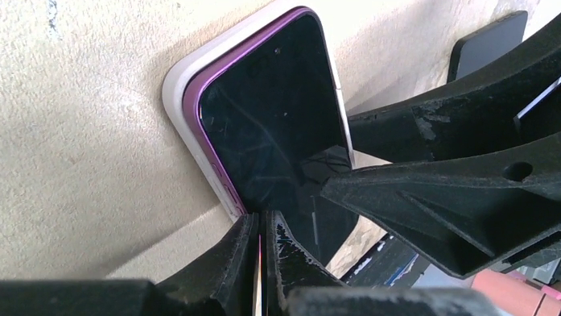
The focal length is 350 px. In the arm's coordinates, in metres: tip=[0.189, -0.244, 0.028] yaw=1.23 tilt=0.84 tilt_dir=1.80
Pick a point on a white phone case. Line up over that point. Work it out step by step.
White phone case: pixel (179, 104)
Going straight down, the gripper lands at: (231, 199)
Gap right in the picture ≈ -0.026 m
Gap up in the picture ≈ 0.052 m
Picture right, in the arm's axes = (cos(yaw), sin(yaw)) = (cos(1.23), sin(1.23)) = (0.334, 0.942)
Picture up, in the arm's axes = (-sin(yaw), cos(yaw)) = (-0.942, 0.334)
Move = gap right × picture right + gap up × picture up = -0.026 × (0.334, 0.942) + 0.052 × (-0.942, 0.334) = (-0.058, -0.007) m
Goal = tip + move = (0.189, -0.244) + (-0.058, -0.007) = (0.131, -0.251) m
Length of the move = √((-0.058)² + (-0.007)²) = 0.058 m
Already lined up (within 0.02 m)? 0.058 ≥ 0.02, so no
